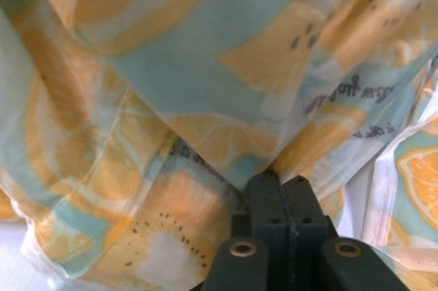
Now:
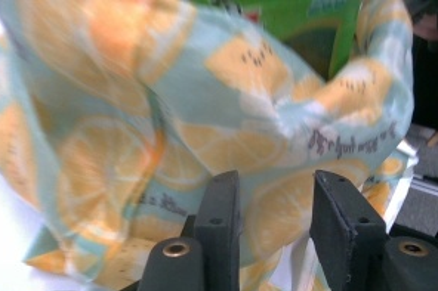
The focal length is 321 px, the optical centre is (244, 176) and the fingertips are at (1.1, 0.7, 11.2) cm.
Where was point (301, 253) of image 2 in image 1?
[364, 181]
